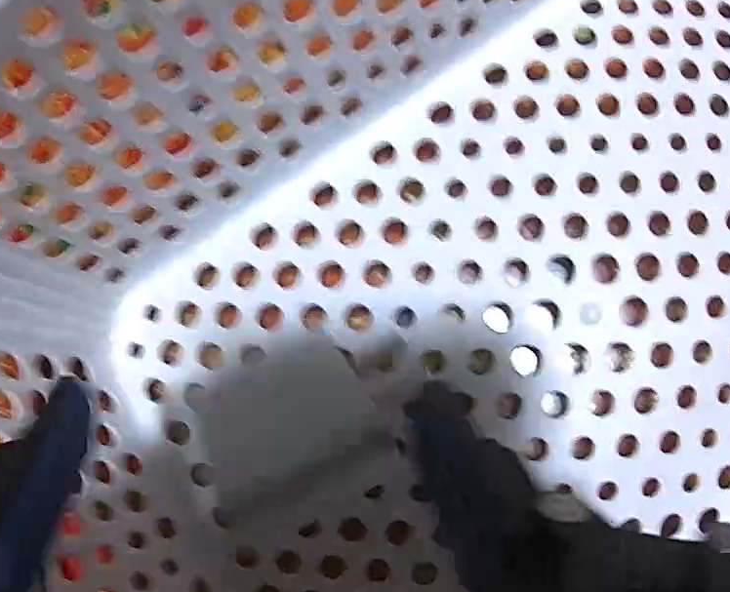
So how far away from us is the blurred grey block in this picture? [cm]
17.7 cm.
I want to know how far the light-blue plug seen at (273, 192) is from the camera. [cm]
I can't tell, because I don't see any light-blue plug.
